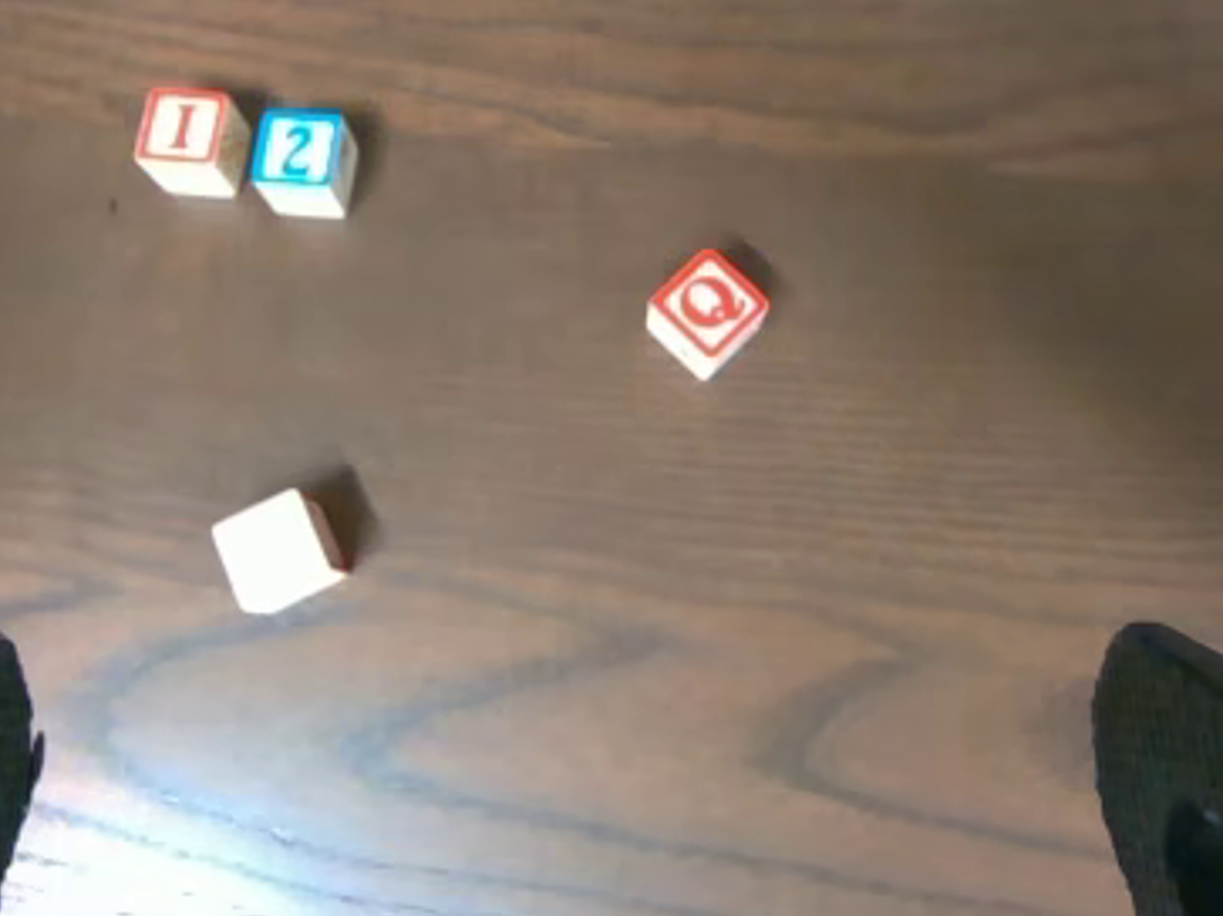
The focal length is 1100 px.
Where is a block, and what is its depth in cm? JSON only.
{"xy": [709, 304], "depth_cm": 37.3}
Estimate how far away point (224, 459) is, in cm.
39.8
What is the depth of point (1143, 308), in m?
0.394
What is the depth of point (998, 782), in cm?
35.2
